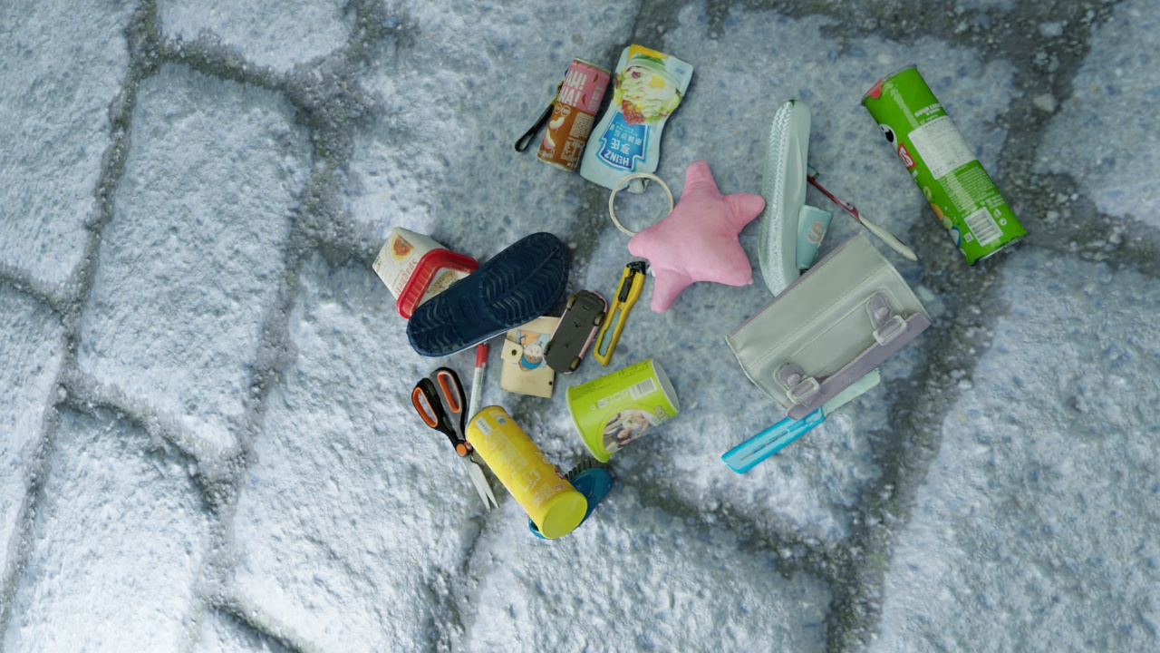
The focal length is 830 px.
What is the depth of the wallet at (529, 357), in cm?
119.1
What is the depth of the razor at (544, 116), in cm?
118.3
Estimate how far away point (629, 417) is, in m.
1.03
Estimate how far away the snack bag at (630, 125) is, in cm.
112.2
